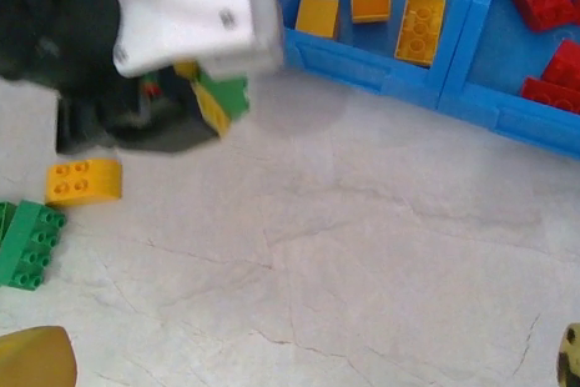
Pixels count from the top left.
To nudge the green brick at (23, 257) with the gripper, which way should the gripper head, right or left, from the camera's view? left
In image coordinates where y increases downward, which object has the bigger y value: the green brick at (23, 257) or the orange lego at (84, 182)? the green brick
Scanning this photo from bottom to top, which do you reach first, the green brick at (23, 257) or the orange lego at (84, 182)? the green brick
